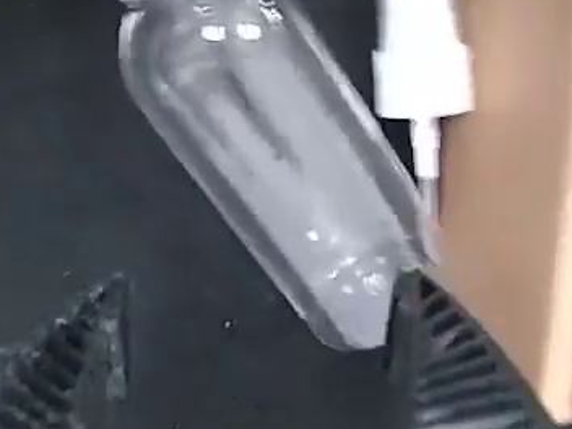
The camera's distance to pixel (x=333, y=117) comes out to 19 cm.
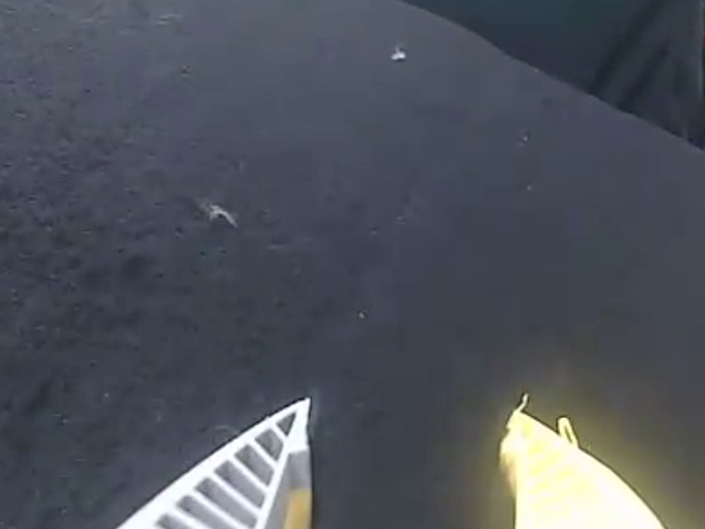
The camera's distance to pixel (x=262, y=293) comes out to 26 cm.
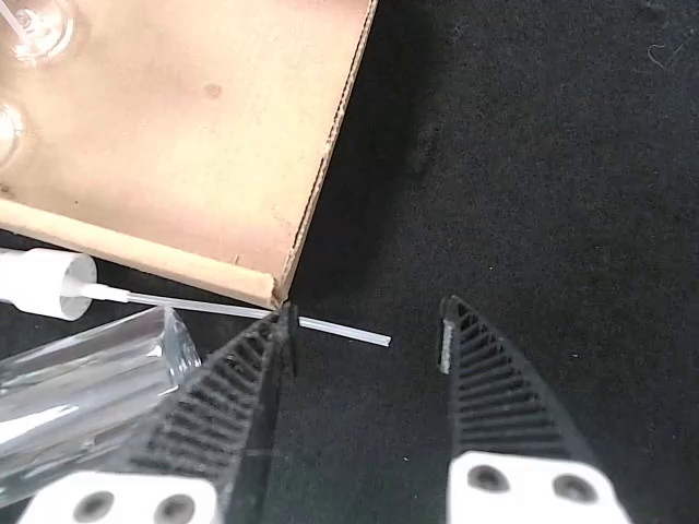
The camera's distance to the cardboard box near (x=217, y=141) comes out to 19 cm.
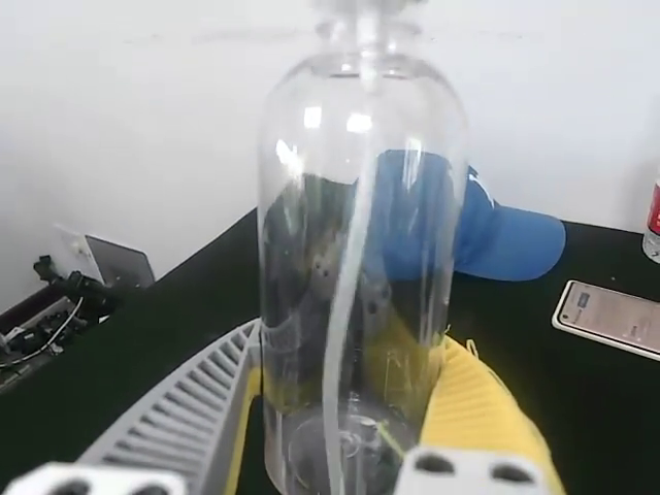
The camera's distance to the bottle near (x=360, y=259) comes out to 10 cm.
